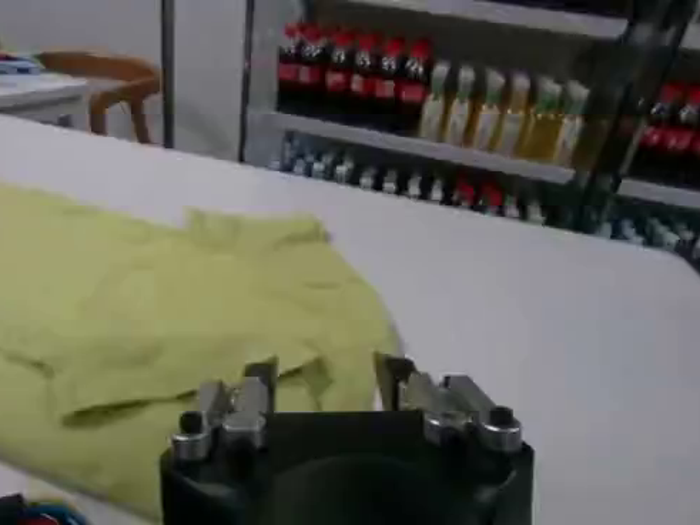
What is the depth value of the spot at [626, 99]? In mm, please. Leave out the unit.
1132
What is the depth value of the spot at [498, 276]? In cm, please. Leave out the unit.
51.1
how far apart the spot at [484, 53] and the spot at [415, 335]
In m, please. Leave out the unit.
1.442
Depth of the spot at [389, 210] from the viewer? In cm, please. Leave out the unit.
63.4
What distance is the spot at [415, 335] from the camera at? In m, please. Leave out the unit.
0.387
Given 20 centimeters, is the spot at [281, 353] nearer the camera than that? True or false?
false
